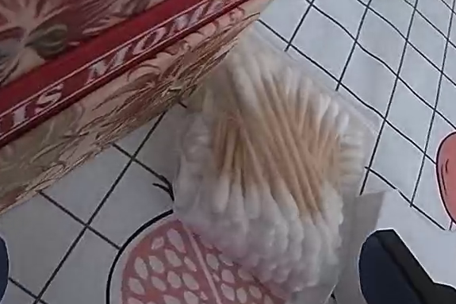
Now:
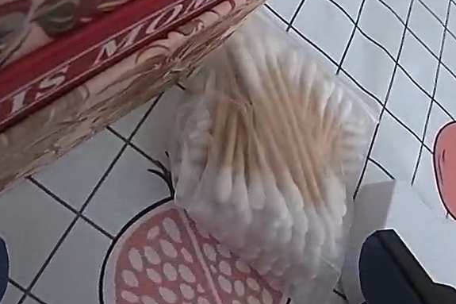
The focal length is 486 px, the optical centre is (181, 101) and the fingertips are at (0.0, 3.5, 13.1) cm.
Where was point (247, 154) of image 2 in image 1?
[243, 166]
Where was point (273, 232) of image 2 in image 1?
[270, 241]
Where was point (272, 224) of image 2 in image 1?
[268, 232]
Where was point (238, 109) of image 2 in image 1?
[236, 125]
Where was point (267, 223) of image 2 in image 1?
[264, 232]
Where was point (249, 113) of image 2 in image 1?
[245, 128]
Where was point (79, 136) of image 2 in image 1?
[85, 151]
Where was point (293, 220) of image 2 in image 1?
[288, 228]
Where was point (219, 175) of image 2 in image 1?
[216, 187]
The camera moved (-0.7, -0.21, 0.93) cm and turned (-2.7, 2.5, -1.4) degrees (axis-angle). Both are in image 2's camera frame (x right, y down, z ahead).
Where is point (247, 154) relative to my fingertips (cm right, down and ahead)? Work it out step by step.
In image 1: (243, 166)
Lens distortion: small
With the camera's turn undone = (243, 166) rotated by (2.7, -2.5, 1.4) degrees = (220, 144)
Shift in x = 220 - 247 = -27 px
Pixels from centre = 220 - 181 = 39 px
Depth = (focal length × move right - pixels from centre × move ahead) / shift = (486 × (-0.7) - 39 × 0.93) / (-27) = (-340.2 - 36.27) / (-27) = -376.47 / (-27) = 13.9 cm
Right of the camera = (x - centre x) × depth / focal length = (247 - 181) × 13.9 / 486 = 1.9 cm
Down from the camera = (y - centre y) × depth / focal length = (154 - 101) × 13.9 / 486 = 1.5 cm
From the fingertips = (right, down, depth) - fingertips = (1.9, 1.5, 13.9) - (0.0, 3.5, 13.1) = (1.9, -2.0, 0.8) cm
Is that point where the fingertips would close? maybe
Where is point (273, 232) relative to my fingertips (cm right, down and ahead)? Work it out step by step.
In image 1: (270, 241)
Lens distortion: small
With the camera's turn undone = (270, 241) rotated by (2.7, -2.5, 1.4) degrees = (244, 217)
Shift in x = 244 - 273 = -29 px
Pixels from centre = 244 - 181 = 63 px
Depth = (focal length × move right - pixels from centre × move ahead) / shift = (486 × (-0.7) - 63 × 0.93) / (-29) = (-340.2 - 58.59) / (-29) = -398.79 / (-29) = 13.8 cm
Right of the camera ≈ 2.7 cm
Down from the camera ≈ 3.9 cm
From the fingertips = (right, down, depth) - fingertips = (2.7, 3.9, 13.8) - (0.0, 3.5, 13.1) = (2.7, 0.4, 0.7) cm
Is that point where the fingertips would close? maybe
